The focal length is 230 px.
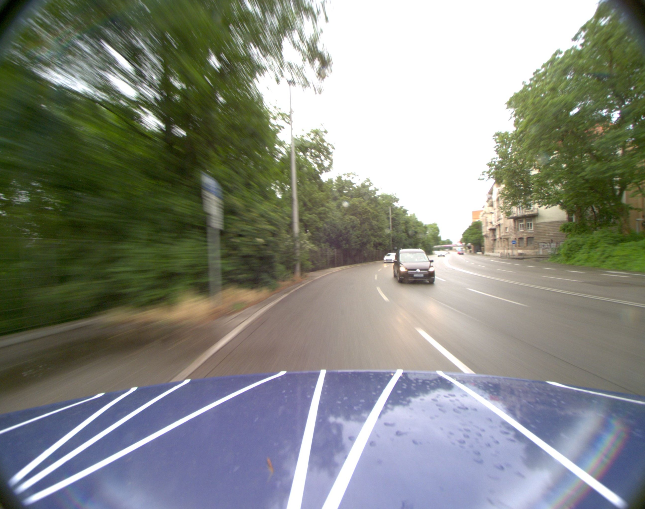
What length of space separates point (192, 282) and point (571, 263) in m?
33.8

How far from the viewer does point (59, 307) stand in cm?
582

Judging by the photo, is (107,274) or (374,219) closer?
(107,274)

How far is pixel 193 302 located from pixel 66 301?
3467 mm

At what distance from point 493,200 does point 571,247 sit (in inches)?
1862

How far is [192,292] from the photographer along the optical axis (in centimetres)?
632

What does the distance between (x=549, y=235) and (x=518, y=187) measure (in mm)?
17092

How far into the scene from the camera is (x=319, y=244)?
76.4ft

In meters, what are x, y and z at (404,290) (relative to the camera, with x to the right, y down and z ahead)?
(3.60, 1.50, 10.14)

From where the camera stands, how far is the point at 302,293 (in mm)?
9850

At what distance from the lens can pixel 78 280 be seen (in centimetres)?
615

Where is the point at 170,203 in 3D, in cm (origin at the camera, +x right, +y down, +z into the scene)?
(-432, -149, 638)

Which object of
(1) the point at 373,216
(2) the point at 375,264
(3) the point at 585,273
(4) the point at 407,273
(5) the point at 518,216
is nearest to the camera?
(4) the point at 407,273

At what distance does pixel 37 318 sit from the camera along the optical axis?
5.38 meters

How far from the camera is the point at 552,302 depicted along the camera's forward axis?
7.36 meters

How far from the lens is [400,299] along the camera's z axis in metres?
8.25

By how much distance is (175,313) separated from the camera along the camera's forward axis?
237 inches

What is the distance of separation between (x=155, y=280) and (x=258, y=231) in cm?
308

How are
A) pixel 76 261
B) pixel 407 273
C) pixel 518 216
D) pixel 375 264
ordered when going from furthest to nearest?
pixel 518 216, pixel 375 264, pixel 407 273, pixel 76 261

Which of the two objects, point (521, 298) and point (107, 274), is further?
point (521, 298)

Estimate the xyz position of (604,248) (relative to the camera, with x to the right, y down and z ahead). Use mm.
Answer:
(24185, -746, 19535)

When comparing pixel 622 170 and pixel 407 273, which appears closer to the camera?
pixel 407 273

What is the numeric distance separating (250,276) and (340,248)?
18310mm
